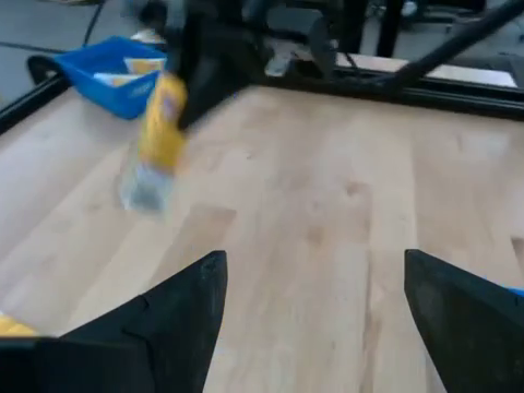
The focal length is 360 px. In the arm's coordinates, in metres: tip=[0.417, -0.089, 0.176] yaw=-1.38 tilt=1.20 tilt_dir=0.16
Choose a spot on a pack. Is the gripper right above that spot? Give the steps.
Pack: pixel (159, 121)
Spot straight below the gripper: below the image
Error right in the image ≈ -0.087 m
Error up in the image ≈ 0.137 m
Image right, in the arm's axes = (cos(yaw), sin(yaw)) = (cos(-1.38), sin(-1.38)) = (0.190, -0.982)
Image up, in the arm's axes = (-sin(yaw), cos(yaw)) = (0.982, 0.190)
Move = error right · image right + error up · image up = -0.087 · (0.190, -0.982) + 0.137 · (0.982, 0.190) = (0.118, 0.111) m
Goal = tip + move = (0.417, -0.089) + (0.118, 0.111) = (0.535, 0.022) m
Distance to move = √(0.118² + 0.111²) = 0.162 m
Lined up (within 0.02 m)? 0.162 ≥ 0.02, so no
